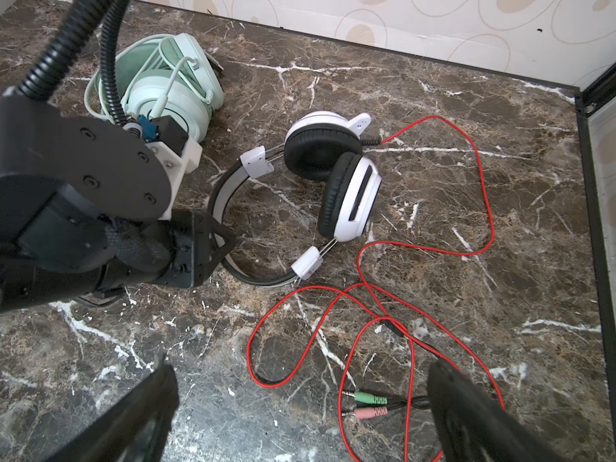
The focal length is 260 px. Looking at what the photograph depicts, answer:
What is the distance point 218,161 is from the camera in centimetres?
39.3

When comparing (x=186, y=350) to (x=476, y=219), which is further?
(x=476, y=219)

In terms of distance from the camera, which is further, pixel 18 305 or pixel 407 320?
pixel 407 320

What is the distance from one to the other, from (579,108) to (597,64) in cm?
6.6

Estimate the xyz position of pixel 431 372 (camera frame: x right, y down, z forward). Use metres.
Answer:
(0.044, 0.047, 0.094)

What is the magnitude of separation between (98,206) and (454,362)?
0.352 meters

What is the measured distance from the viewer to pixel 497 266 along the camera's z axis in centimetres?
33.7

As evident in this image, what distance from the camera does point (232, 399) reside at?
0.286 metres

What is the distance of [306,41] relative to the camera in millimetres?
487

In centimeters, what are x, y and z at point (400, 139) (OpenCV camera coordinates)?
(14.4, -13.5, 40.7)

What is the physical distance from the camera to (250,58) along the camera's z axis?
470mm

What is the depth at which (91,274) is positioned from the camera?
0.174 m

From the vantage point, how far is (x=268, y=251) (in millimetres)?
344

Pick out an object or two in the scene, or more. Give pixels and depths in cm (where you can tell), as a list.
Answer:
- thin red cable (482, 188)
- mint-green headphones (171, 87)
- white-and-black headphones (349, 191): 25.9 cm

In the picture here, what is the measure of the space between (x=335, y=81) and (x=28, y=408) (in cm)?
58.1

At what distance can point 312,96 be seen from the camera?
1.439ft

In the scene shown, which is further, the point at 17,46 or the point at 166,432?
the point at 17,46

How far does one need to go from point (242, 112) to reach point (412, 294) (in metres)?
0.365
